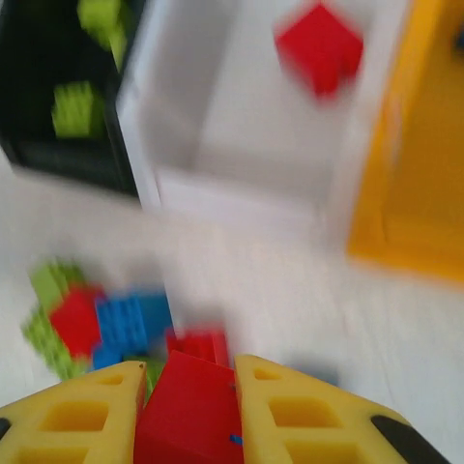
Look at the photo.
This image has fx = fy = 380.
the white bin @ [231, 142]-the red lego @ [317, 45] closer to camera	red lego
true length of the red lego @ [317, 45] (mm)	46
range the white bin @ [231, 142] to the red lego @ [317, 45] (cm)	7.5
